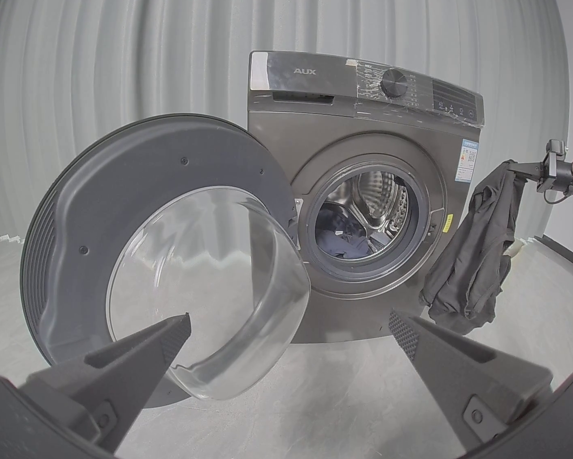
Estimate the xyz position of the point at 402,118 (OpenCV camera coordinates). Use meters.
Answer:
(0.249, -0.232, 0.380)

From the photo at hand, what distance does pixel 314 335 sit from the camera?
0.670 meters

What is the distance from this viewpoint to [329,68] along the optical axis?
13.25 inches

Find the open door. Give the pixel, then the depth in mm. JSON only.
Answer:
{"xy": [140, 166], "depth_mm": 162}

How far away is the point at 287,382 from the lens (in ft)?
1.887

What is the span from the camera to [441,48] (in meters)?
0.706

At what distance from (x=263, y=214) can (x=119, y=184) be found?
0.624ft

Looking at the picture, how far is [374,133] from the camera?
0.403 metres

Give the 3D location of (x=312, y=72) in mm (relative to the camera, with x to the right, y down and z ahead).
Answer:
(50, -298, 338)

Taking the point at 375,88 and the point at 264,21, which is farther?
the point at 264,21

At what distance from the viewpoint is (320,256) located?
0.536m

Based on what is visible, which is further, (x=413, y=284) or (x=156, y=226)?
(x=413, y=284)

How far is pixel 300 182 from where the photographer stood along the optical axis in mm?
452

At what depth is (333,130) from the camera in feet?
1.294

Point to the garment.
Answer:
(477, 257)

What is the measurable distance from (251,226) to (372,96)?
1.130 ft

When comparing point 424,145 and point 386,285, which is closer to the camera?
point 424,145

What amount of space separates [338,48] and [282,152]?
717mm

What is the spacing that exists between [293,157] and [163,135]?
0.943 ft
